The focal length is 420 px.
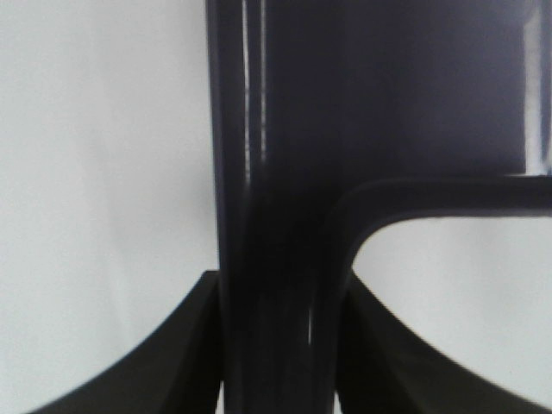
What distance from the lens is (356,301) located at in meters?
0.10

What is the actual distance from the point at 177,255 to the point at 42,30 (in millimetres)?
102

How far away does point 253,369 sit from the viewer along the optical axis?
13.1cm

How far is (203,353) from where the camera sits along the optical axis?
0.09 meters

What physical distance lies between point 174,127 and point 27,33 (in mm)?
63

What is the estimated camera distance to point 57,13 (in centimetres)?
16.0

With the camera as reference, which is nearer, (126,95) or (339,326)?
(339,326)

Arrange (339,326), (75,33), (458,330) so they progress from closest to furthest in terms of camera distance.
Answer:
(339,326) → (75,33) → (458,330)

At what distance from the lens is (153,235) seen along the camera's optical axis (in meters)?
0.18

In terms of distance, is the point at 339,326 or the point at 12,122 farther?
the point at 12,122

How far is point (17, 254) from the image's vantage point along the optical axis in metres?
0.18

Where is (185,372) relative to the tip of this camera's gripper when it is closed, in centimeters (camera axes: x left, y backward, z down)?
(1.5, 4.9, -0.1)

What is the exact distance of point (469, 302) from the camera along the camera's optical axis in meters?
0.20

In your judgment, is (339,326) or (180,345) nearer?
(180,345)

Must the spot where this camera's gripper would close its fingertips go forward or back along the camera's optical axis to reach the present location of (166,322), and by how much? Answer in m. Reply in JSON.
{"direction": "back", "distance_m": 0.032}

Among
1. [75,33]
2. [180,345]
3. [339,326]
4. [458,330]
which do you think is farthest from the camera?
[458,330]

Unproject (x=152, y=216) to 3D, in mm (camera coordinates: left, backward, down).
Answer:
(52, -181, 12)

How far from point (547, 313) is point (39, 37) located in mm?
249

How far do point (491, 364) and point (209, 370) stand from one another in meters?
0.17

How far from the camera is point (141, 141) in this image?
0.568 ft

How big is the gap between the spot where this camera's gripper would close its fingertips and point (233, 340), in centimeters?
2.2

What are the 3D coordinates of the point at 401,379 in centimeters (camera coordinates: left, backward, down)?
(-2.0, -6.8, 3.0)

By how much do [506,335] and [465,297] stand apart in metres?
0.03

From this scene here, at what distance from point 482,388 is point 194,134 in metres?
0.14

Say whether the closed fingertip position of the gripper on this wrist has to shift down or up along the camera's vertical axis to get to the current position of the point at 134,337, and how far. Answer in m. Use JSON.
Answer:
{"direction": "down", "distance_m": 0.036}

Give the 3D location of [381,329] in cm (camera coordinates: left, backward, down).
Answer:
(-2.1, -8.5, 2.8)

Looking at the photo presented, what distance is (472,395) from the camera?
2.47 inches
